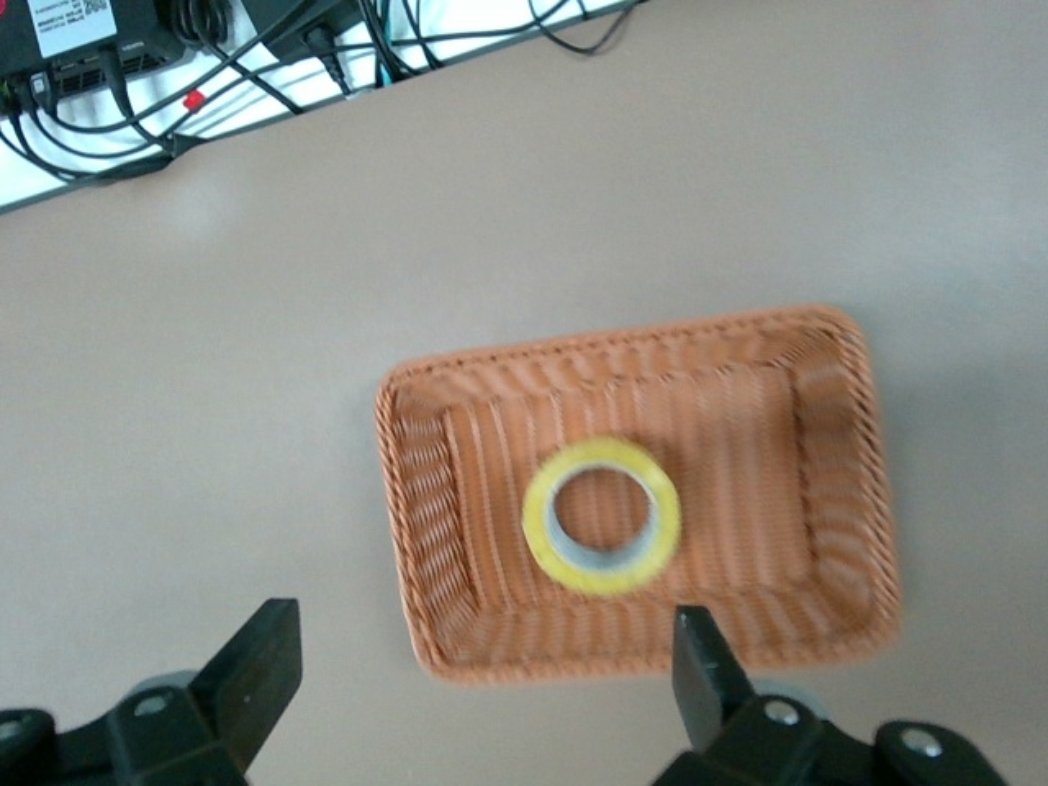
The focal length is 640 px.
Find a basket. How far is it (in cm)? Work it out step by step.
Location: (426, 541)
Opposite edges: (393, 541), (885, 475)
Apparent span = √((885 − 393)² + (541 − 475)²) = 496 px
Actual span ≈ 34.6 cm
Distance = focal length × actual span / apparent span = 640 × 34.6 / 496 = 44.6 cm
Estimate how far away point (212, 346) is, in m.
0.554
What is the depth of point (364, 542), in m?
0.542
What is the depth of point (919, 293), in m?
0.469
